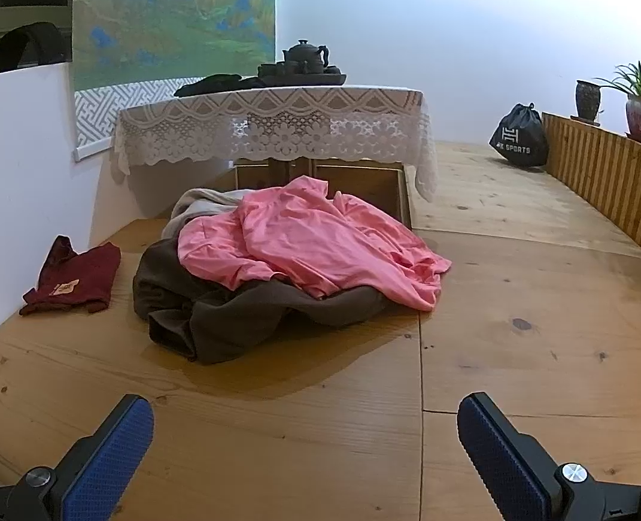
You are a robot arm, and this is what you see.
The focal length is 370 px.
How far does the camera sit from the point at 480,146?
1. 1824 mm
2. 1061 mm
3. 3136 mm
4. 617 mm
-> 1
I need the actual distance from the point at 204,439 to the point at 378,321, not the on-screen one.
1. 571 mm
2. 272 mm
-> 2
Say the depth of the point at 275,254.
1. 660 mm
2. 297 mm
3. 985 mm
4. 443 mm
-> 4
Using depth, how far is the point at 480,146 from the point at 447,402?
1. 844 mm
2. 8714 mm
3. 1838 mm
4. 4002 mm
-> 3
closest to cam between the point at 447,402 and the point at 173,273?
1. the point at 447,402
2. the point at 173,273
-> 1
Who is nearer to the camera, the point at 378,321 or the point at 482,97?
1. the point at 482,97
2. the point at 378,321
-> 2
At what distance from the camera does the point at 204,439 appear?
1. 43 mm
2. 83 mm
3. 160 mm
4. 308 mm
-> 4
